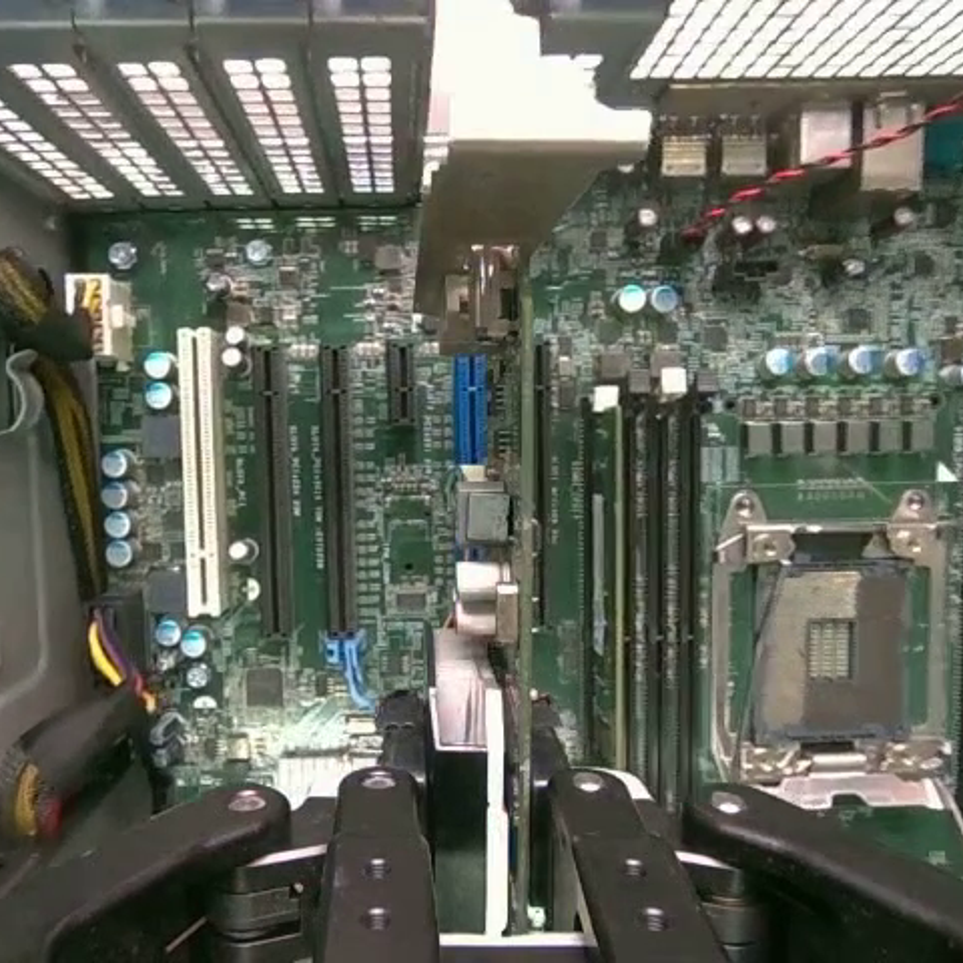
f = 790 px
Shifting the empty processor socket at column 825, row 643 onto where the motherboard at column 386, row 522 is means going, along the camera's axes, 14.1 cm left, 3.9 cm up and 0.5 cm back.
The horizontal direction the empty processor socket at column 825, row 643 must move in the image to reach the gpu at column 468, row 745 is left.
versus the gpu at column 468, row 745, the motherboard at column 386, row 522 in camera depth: farther
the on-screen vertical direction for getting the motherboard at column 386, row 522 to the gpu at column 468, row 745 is down
